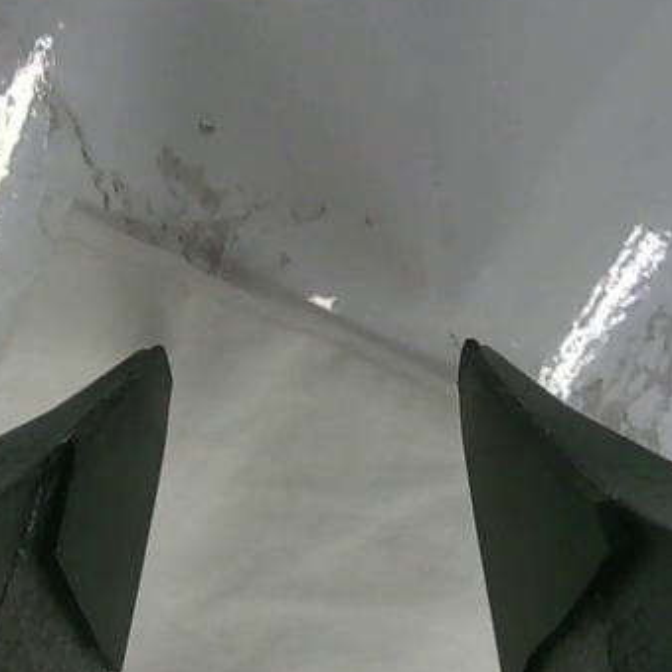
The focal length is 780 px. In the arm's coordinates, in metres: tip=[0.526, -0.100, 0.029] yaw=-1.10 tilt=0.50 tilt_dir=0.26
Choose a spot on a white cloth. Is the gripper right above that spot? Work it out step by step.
White cloth: at (313, 595)
Spot straight below the gripper: (298, 323)
Offset right in the image ≈ 0.003 m
Offset up in the image ≈ -0.080 m
Image right, in the arm's axes = (cos(yaw), sin(yaw)) = (cos(-1.10), sin(-1.10)) = (0.454, -0.891)
Image up, in the arm's axes = (-sin(yaw), cos(yaw)) = (0.891, 0.454)
Move = offset right × image right + offset up × image up = 0.003 × (0.454, -0.891) + (-0.080) × (0.891, 0.454) = (-0.070, -0.039) m
Goal = tip + move = (0.526, -0.100) + (-0.070, -0.039) = (0.456, -0.139) m
Distance to move = √((-0.070)² + (-0.039)²) = 0.080 m
Lined up (within 0.02 m)? 0.080 ≥ 0.02, so no
